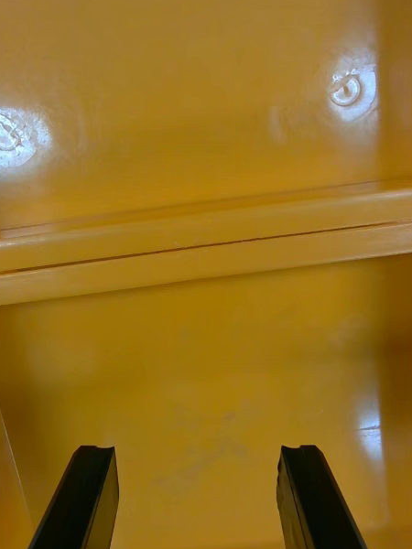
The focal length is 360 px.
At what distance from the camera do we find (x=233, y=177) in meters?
0.227

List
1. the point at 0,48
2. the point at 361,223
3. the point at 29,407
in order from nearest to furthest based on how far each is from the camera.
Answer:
the point at 361,223
the point at 0,48
the point at 29,407

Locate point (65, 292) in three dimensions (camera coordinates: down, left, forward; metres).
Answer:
(0.009, 0.068, 0.172)

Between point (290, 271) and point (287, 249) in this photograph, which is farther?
point (290, 271)

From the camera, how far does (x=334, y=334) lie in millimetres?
249

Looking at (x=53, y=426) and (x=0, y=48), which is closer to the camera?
(x=0, y=48)

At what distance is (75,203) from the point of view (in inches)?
8.92

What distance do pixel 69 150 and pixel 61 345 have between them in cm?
12.8

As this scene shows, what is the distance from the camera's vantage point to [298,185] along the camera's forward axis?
22.9cm

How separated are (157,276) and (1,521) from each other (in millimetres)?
216

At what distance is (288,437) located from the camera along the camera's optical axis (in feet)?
0.862

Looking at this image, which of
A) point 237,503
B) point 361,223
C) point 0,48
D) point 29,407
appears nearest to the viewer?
point 361,223

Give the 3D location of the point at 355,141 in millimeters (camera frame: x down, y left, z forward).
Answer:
(-82, -92, 226)

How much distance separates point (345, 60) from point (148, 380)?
9.36 inches

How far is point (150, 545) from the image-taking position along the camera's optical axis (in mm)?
276

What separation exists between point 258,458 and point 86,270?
19.4cm

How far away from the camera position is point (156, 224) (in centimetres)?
16.7

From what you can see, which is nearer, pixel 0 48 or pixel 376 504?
pixel 0 48

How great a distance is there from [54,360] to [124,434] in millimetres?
74

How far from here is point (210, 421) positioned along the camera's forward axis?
25.8 cm

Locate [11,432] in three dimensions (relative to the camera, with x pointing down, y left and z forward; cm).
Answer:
(11.5, 14.1, 25.5)

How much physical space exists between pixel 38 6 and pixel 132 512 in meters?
0.345

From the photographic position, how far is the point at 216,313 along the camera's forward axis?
9.57 inches
